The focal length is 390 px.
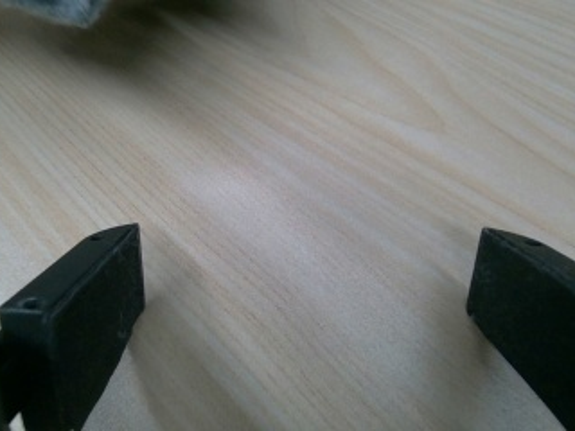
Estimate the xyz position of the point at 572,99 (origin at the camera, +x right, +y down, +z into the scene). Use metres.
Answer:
(0.099, -0.040, 0.140)

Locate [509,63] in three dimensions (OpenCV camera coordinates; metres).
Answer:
(0.082, -0.056, 0.148)

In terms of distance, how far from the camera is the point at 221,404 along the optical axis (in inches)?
3.50

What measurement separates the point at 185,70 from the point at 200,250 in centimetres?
7.1

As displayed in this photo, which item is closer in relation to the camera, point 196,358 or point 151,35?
point 196,358

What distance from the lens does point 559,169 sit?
12.5cm

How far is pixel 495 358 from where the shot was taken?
0.097 m

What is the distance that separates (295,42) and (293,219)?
77mm

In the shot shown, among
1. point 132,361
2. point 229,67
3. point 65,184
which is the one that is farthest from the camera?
point 229,67

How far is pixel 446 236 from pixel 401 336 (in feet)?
0.107

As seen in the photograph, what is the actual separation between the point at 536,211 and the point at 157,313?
0.365 feet

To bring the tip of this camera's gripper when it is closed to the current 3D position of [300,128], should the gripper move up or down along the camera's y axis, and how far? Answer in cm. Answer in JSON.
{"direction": "up", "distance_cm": 3.5}

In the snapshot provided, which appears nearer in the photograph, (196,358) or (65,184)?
(196,358)

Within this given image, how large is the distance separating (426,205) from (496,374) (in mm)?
47

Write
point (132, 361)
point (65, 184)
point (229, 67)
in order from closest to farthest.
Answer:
point (132, 361) → point (65, 184) → point (229, 67)

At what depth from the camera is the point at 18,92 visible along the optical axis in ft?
0.431

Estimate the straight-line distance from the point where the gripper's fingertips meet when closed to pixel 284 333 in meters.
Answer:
0.028

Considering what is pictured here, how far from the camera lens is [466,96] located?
139 millimetres

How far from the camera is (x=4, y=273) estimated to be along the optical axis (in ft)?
0.330

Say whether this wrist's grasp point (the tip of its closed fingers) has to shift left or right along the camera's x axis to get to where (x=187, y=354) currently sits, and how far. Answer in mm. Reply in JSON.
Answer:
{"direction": "left", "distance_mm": 27}

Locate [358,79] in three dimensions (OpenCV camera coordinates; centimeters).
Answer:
(2.5, -4.9, 14.1)

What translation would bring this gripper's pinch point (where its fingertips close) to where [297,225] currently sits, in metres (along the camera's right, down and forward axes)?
(0.000, -0.004, -0.001)

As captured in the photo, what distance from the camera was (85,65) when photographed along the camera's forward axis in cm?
13.9

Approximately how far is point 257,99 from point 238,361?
86 millimetres

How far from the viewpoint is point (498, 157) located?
12.7cm

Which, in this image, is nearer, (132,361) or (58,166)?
(132,361)

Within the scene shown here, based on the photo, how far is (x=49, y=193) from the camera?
11.3 cm
